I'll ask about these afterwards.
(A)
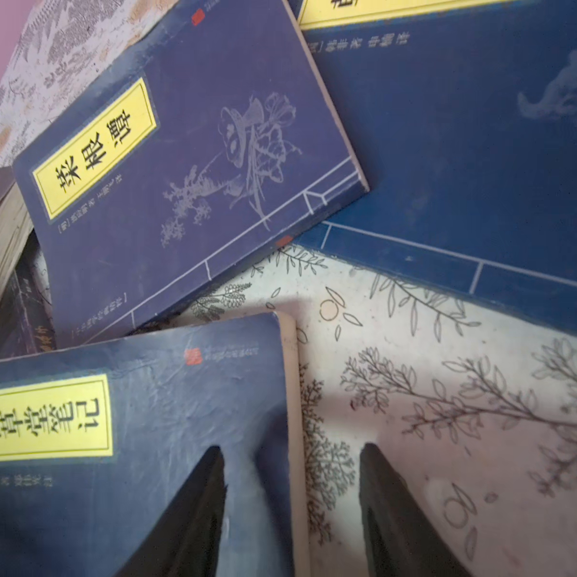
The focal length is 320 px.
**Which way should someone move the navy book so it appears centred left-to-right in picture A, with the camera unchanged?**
Left

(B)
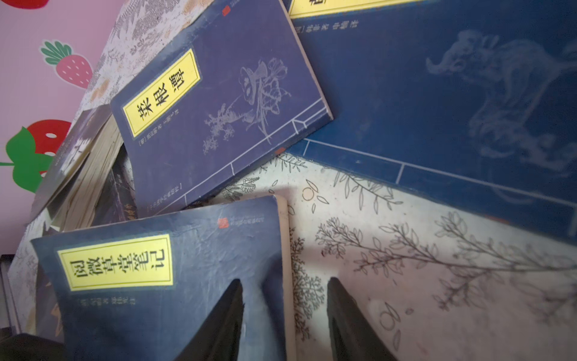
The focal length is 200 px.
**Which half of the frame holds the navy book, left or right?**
Right

